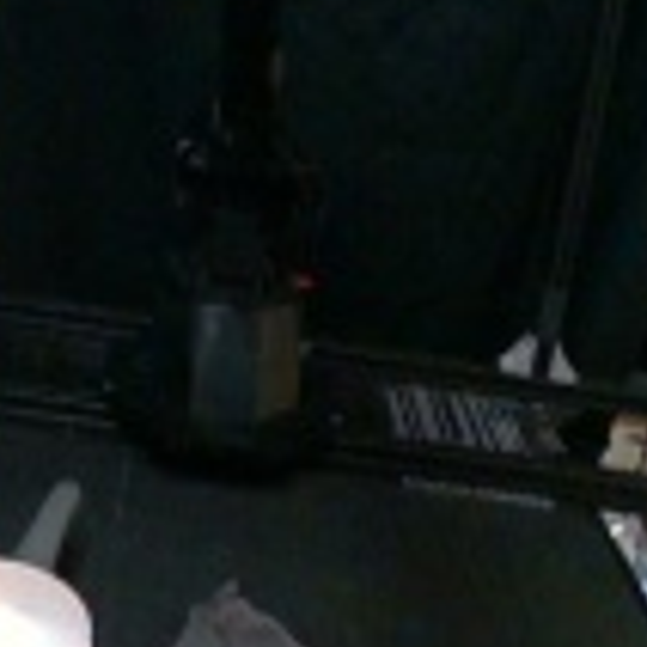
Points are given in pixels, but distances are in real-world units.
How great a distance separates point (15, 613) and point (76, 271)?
456 mm

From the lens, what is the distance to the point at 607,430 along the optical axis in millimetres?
1007

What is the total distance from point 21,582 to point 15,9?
1.609 ft

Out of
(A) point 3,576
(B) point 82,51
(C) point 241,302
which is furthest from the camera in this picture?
(B) point 82,51

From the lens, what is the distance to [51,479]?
0.689 meters

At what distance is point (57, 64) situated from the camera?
903 millimetres

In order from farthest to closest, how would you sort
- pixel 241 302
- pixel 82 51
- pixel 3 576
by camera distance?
1. pixel 82 51
2. pixel 241 302
3. pixel 3 576

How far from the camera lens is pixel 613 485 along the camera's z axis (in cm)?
83.2

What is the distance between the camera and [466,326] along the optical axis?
1015 mm

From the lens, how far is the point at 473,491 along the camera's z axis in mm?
791

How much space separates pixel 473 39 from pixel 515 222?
14.3 cm

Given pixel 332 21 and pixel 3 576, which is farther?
pixel 332 21

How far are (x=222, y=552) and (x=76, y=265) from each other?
1.251 feet

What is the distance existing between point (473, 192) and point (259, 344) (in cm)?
31.3

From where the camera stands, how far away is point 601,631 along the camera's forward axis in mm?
663

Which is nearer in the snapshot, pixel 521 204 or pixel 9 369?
pixel 9 369

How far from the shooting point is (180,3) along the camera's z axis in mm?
905

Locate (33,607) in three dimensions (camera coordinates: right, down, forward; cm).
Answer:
(-16.8, 12.3, 53.1)

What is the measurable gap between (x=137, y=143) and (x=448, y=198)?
0.305 m

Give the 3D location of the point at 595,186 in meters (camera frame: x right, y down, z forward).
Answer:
(0.259, -0.096, 0.986)

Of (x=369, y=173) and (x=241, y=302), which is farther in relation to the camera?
(x=369, y=173)

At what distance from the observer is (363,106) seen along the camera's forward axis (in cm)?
94.8

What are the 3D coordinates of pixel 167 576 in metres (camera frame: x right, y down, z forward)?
(-0.103, 0.126, 0.621)
